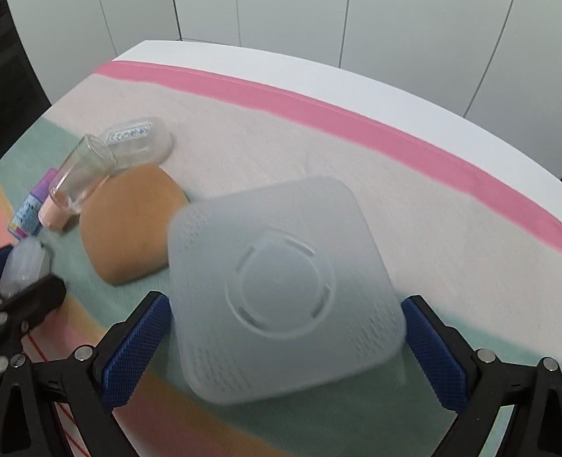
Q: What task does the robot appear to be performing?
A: Picking up a small case
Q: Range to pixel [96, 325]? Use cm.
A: Pixel [96, 325] is at a depth of 10.5 cm.
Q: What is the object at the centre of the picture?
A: It is a pale, frosted, rounded-square case with a circular mark on its face.
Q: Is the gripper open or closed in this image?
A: The gripper is open, with its jaws spread apart.
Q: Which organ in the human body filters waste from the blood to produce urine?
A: The kidney
